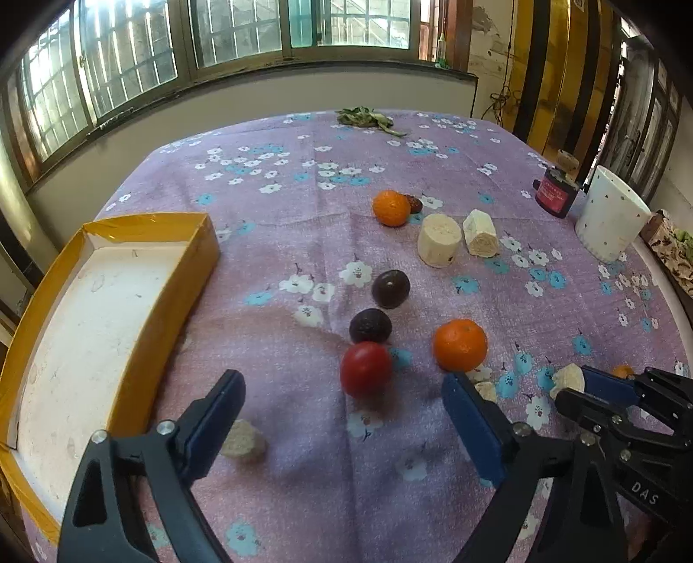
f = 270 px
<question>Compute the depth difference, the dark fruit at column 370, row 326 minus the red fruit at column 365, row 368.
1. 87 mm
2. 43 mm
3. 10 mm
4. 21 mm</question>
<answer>4. 21 mm</answer>
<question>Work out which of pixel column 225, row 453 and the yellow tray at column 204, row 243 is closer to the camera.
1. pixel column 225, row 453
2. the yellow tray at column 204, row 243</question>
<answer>1. pixel column 225, row 453</answer>
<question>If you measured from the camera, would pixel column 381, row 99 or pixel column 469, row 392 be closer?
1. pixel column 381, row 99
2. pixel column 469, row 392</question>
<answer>2. pixel column 469, row 392</answer>
